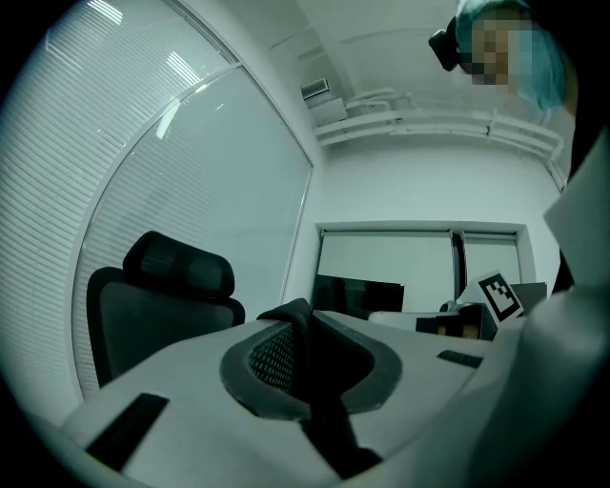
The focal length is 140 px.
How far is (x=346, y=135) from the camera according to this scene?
1535 millimetres

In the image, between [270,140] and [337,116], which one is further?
[337,116]

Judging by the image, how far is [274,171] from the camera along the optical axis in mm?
1018

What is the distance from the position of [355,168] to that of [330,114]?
789 millimetres

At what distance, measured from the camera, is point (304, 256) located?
4.578 feet

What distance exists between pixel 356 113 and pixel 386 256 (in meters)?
1.789

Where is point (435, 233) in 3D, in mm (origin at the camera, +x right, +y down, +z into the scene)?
(1249, -84, 1103)

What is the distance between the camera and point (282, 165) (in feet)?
3.623

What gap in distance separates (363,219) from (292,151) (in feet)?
3.123

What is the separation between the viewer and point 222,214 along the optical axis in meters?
0.688

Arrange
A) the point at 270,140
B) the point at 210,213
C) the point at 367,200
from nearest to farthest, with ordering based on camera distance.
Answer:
1. the point at 210,213
2. the point at 270,140
3. the point at 367,200

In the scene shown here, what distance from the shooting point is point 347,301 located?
3.141 ft

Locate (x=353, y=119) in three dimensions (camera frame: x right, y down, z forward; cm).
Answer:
(55.8, -142.9, 131.8)

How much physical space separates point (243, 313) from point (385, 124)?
7.522 feet

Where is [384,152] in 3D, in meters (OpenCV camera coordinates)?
(1.036, -1.171, 1.553)

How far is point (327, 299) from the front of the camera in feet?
3.389

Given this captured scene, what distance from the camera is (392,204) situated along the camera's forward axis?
1.269 meters

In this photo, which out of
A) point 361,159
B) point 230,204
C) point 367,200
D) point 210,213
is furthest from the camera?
point 361,159

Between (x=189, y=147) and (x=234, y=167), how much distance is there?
275 mm

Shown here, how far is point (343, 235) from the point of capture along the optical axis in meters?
1.555

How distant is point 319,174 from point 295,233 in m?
0.908
